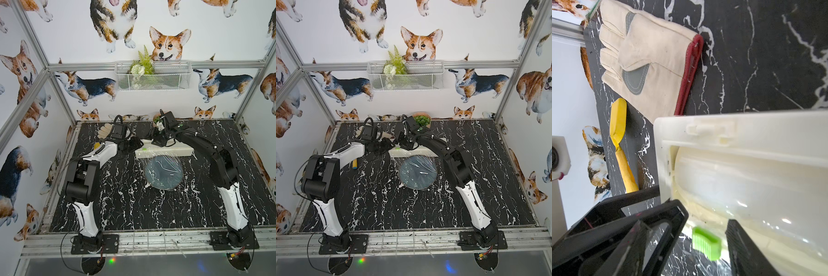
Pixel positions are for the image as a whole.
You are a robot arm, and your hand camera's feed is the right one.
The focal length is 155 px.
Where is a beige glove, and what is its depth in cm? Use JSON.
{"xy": [649, 60], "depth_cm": 22.3}
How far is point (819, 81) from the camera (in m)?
0.111
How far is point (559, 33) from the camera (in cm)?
41.5
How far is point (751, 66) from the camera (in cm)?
14.1
